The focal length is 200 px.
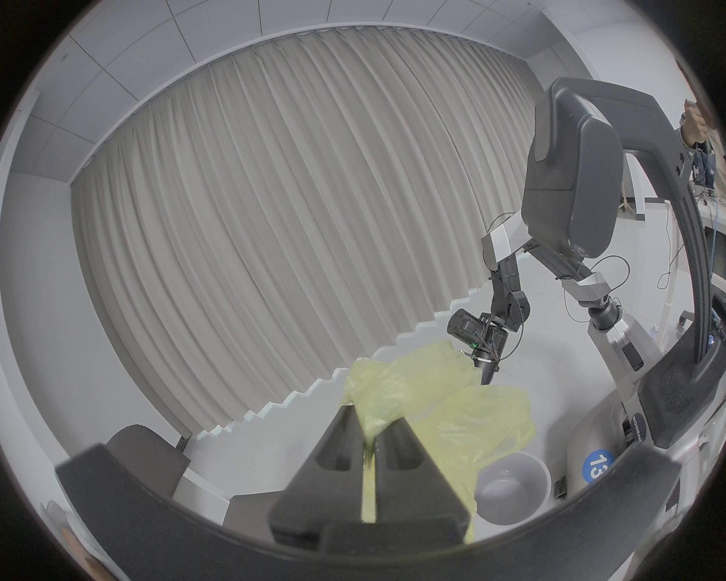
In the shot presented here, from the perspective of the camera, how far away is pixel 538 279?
4.280ft

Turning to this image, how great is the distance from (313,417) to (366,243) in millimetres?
1239

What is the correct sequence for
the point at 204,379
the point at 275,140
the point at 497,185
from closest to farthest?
the point at 275,140 < the point at 204,379 < the point at 497,185

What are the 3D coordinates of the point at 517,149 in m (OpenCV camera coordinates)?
(1.425, -1.309, 1.242)

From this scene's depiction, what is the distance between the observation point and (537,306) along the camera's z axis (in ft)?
3.548

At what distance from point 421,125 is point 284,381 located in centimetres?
220.6

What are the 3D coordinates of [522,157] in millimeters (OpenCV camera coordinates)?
(1473, -1247, 1262)

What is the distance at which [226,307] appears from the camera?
1194mm

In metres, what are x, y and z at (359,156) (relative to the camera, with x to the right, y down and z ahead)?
(-0.021, -0.913, 1.165)

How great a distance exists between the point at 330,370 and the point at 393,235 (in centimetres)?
112.6

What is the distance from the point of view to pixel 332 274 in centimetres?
131.8

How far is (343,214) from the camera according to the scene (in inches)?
50.14

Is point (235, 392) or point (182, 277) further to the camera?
point (235, 392)

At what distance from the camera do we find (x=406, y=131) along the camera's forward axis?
112.8cm

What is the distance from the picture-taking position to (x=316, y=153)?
1122mm

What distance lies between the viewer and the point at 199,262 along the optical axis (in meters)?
1.091

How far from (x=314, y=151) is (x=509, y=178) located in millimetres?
1650

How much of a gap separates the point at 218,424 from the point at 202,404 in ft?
0.840

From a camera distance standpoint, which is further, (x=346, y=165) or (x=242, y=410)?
(x=242, y=410)

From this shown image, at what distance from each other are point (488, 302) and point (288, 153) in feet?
6.048

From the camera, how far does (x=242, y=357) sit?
1243mm

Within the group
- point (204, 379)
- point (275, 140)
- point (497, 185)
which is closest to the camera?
point (275, 140)
